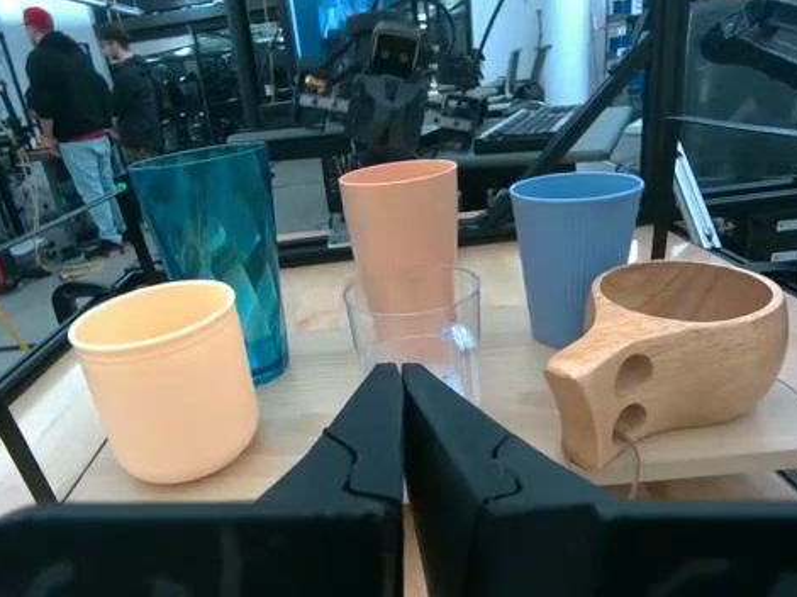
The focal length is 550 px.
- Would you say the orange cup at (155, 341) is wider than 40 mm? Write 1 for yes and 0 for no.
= 1
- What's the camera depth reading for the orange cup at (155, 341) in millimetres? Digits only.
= 256
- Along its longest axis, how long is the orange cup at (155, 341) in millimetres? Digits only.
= 116
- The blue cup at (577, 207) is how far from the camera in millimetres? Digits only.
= 323
